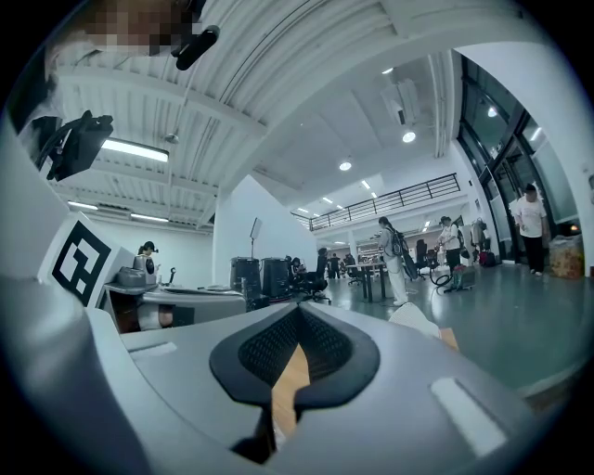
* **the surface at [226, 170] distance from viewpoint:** 229 centimeters
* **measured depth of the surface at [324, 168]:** 663 centimeters
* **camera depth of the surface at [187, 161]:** 188 centimeters
